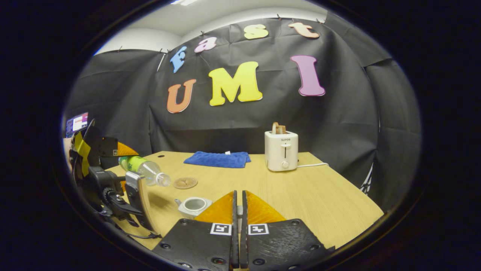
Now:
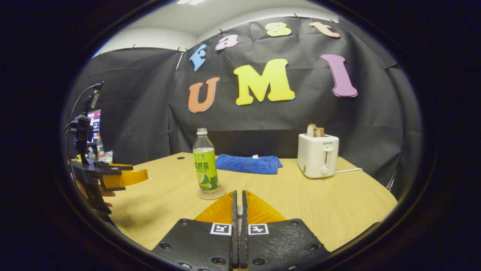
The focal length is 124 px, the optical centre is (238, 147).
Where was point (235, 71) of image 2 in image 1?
[210, 74]
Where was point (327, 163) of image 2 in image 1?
[286, 158]
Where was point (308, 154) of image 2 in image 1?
[270, 150]
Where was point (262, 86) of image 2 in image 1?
[233, 88]
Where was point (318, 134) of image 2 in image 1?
[280, 131]
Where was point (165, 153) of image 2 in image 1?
[147, 152]
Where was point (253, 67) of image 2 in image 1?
[226, 69]
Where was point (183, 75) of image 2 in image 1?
[164, 77]
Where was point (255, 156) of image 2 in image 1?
[227, 152]
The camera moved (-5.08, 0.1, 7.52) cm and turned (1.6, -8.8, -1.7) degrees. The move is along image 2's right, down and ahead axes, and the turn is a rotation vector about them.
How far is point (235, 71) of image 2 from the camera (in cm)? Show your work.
Same point in image 1: (210, 74)
Lens distortion: too large to triangulate
Depth: about 73.3 cm
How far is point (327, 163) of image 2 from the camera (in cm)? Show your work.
Same point in image 1: (286, 158)
Lens distortion: too large to triangulate
Depth: about 34.7 cm
